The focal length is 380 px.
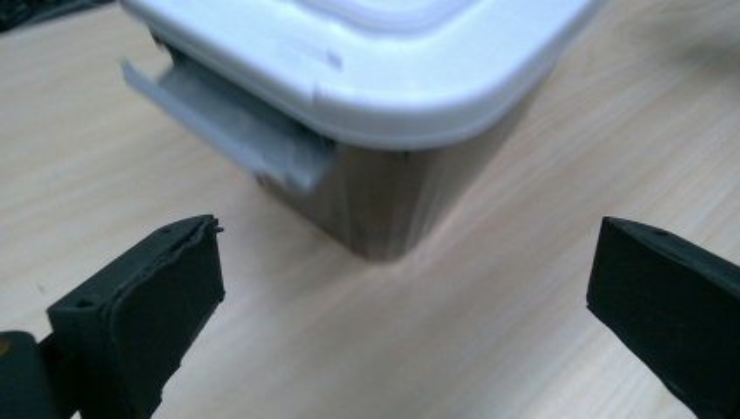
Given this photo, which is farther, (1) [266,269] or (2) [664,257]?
(1) [266,269]

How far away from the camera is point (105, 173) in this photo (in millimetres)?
254

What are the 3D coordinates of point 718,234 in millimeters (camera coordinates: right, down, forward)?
(217, 16, 232)

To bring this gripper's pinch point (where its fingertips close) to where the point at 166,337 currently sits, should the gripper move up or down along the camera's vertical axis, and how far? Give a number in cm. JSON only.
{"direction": "down", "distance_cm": 1.6}

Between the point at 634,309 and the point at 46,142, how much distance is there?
0.352 meters

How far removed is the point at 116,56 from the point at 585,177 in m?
0.395

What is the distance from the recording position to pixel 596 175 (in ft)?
0.850

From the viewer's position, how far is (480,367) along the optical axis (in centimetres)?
18.9

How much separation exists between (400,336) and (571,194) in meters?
0.150

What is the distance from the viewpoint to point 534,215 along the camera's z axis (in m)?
0.240

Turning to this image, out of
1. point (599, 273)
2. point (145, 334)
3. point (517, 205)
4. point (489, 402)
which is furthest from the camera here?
point (517, 205)

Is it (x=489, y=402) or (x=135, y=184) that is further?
(x=135, y=184)

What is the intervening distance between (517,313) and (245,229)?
16.5 centimetres

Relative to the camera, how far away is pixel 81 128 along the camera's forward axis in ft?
0.911

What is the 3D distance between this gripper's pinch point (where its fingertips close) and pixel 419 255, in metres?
0.115

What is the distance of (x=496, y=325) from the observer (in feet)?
0.660

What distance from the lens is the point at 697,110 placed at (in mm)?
297

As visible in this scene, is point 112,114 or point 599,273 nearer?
point 599,273

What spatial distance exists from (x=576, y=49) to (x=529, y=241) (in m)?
0.219

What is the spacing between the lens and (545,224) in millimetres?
237

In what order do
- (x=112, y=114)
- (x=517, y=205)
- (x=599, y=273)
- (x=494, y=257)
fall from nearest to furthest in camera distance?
(x=599, y=273)
(x=494, y=257)
(x=517, y=205)
(x=112, y=114)

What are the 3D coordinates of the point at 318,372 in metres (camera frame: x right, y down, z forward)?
(-0.025, 0.081, 0.187)

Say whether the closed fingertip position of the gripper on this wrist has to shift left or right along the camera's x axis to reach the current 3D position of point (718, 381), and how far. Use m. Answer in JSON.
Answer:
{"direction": "right", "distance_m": 0.046}

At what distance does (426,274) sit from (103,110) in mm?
273

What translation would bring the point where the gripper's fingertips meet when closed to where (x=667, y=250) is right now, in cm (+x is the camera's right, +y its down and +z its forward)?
(4.4, 0.1, -4.3)

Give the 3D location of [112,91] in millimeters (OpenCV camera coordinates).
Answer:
(-206, -94, 302)

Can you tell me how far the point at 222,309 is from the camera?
20.3 centimetres
